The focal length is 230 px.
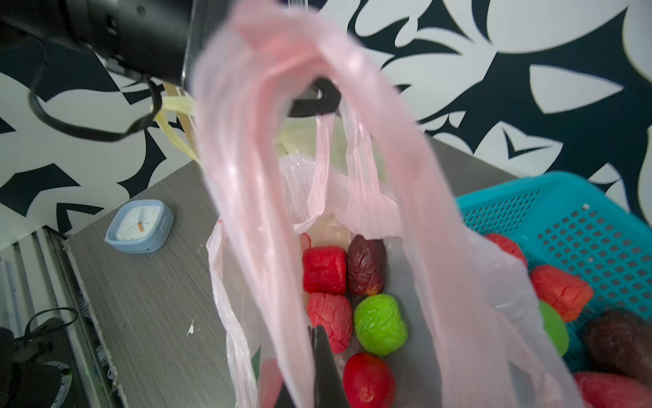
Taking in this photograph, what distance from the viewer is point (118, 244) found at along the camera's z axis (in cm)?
39.3

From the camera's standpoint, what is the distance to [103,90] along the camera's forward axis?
1.409 feet

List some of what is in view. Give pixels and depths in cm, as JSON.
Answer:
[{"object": "red apple", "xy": [369, 379], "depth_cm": 22.4}, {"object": "dark apple", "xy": [364, 264], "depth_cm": 27.5}, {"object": "green apple", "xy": [380, 325], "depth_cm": 24.8}]

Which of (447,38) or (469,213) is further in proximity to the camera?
(447,38)

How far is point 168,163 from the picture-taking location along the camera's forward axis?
1.869 feet

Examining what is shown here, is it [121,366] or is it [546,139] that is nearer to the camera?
[121,366]

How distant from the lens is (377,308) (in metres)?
0.255

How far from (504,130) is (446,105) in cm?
12.2

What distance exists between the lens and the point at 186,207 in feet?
1.568

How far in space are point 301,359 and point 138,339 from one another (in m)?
0.399

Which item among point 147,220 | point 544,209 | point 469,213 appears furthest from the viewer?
point 147,220

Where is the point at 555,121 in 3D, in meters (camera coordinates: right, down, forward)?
(0.425, -0.139, 0.404)

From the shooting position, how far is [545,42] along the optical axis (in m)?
0.363

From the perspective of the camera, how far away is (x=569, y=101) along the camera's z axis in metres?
0.381

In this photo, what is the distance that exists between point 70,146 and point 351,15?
0.646m

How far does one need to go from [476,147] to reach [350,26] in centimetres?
40.3

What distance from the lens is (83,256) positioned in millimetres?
428

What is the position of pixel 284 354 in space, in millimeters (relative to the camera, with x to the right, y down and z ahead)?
(-10, 43, 70)
